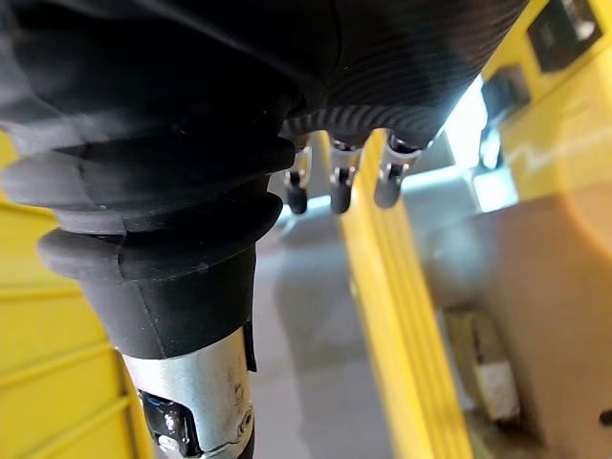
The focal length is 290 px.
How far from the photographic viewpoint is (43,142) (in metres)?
0.049

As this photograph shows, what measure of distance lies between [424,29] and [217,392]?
114mm

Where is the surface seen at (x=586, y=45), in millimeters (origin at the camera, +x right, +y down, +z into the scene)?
(449, -305, 434)

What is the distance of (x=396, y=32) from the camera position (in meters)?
0.064

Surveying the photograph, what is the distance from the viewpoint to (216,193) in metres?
0.061

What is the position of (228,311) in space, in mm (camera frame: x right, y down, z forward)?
(-20, 20, 82)

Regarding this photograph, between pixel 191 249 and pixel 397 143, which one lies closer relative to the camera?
pixel 191 249

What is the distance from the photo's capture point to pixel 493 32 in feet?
0.238

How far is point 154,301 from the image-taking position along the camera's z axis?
2.75 inches

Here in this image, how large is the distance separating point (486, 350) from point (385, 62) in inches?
24.05

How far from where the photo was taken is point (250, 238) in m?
0.072

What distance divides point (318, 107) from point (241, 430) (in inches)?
4.63

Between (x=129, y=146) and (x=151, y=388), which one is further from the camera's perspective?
(x=151, y=388)

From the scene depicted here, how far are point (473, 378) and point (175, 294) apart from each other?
62.9cm

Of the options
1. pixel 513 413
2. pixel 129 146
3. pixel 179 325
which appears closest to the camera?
pixel 129 146

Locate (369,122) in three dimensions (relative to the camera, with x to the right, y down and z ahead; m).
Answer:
(0.025, -0.042, 0.104)

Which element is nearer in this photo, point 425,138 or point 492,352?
point 425,138

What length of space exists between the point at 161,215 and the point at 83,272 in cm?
2.0

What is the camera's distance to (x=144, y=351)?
79mm

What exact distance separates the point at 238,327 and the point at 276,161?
5.2 centimetres

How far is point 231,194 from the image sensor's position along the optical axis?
0.068 metres

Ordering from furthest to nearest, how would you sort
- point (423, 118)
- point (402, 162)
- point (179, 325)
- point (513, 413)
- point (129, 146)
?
point (513, 413) → point (402, 162) → point (423, 118) → point (179, 325) → point (129, 146)

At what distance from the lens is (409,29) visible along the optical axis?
0.210 ft
